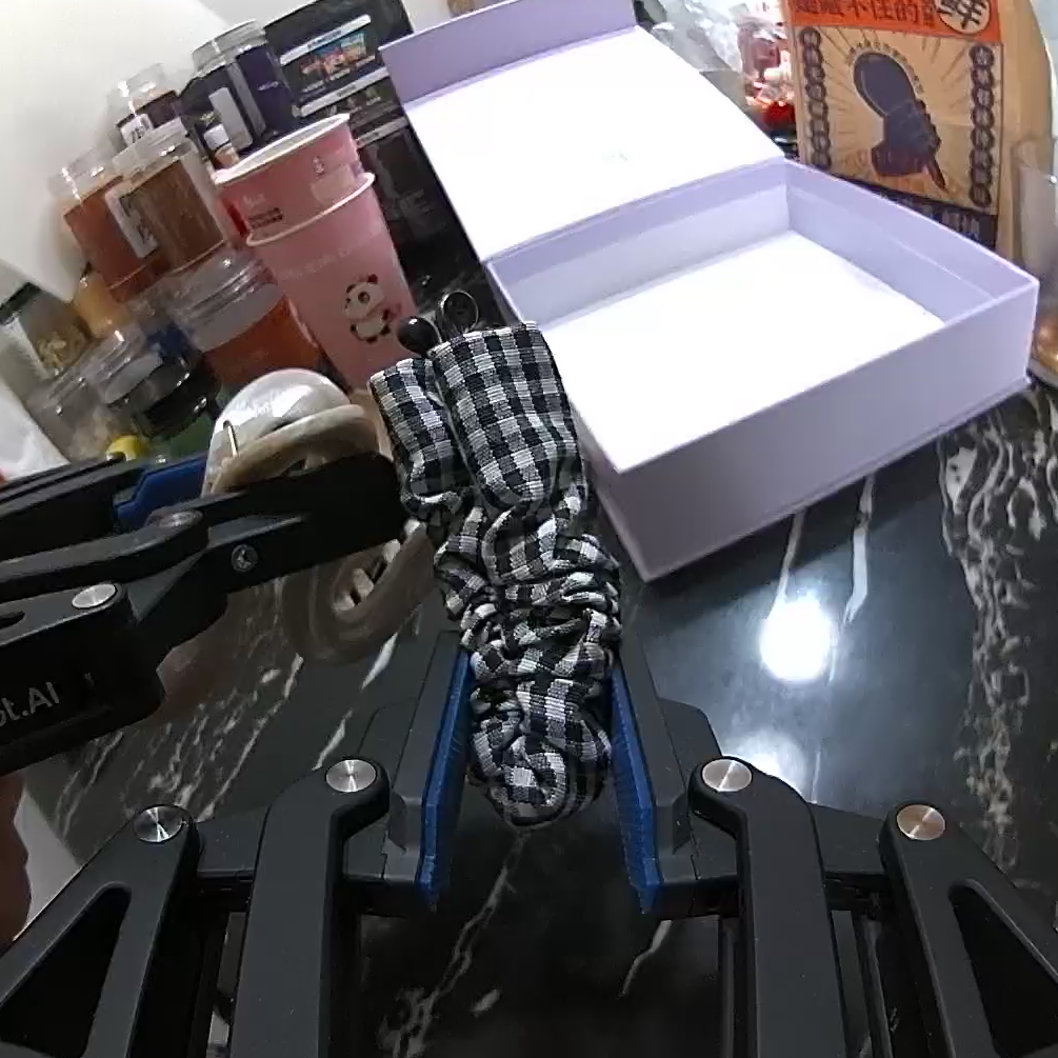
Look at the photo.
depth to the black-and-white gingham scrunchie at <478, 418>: 4.4 inches
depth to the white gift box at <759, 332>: 13.5 inches
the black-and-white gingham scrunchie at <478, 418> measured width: 1.1 inches
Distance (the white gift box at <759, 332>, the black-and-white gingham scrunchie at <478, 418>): 10.9 inches
